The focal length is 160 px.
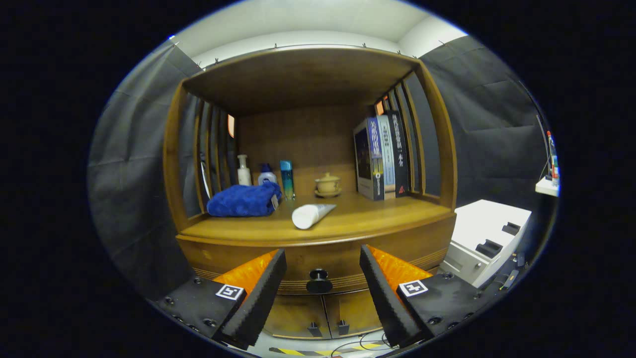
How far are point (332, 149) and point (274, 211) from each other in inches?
12.98

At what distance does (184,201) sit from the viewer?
0.255 meters

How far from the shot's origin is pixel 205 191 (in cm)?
34.0

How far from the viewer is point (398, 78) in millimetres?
313

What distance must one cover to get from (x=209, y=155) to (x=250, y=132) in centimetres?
23.8

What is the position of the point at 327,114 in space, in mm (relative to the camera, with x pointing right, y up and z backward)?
(19, 309, -559)

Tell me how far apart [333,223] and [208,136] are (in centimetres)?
41.2

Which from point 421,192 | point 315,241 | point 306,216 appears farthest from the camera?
point 421,192

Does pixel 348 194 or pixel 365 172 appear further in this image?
pixel 348 194

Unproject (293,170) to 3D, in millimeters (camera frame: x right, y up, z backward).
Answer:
(-105, 61, -578)

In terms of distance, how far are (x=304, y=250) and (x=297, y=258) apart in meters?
0.022

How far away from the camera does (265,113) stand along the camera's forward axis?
0.545 m

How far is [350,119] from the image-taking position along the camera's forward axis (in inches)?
22.24

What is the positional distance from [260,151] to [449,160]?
58.1 cm

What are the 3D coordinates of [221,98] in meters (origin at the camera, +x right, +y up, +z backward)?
(-0.298, 0.293, -0.341)

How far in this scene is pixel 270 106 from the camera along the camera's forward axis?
1.620 feet

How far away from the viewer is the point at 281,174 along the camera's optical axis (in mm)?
533

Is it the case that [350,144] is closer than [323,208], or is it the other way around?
[323,208]

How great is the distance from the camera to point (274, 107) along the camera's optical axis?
50.4 cm

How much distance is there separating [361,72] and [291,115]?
0.329 metres

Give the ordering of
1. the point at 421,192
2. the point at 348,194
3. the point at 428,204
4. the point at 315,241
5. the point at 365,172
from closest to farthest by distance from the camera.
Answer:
the point at 315,241 → the point at 428,204 → the point at 421,192 → the point at 365,172 → the point at 348,194

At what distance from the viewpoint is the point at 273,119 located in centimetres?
55.0

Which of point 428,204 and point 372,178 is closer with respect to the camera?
point 428,204
